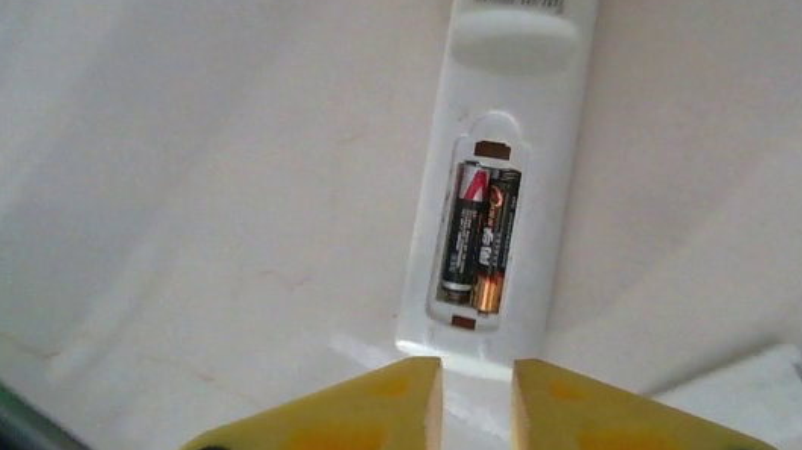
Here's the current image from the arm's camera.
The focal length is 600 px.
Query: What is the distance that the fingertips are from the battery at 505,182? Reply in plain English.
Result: The gap is 0.10 m.
